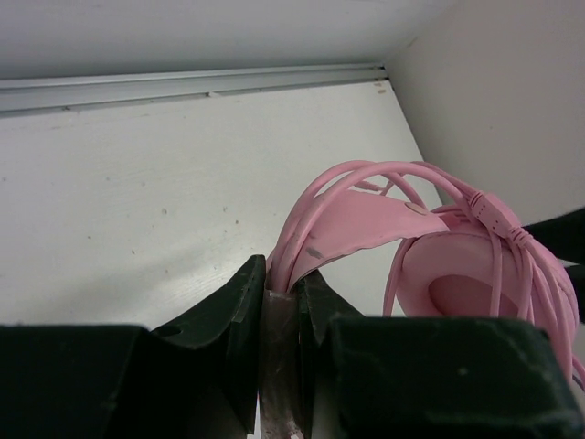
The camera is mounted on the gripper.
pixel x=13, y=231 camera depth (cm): 39.6
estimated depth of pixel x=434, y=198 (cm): 81.5
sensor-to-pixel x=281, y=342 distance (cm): 11.1
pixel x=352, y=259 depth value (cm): 65.7
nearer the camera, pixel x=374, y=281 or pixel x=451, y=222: pixel x=451, y=222
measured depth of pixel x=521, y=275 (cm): 18.3
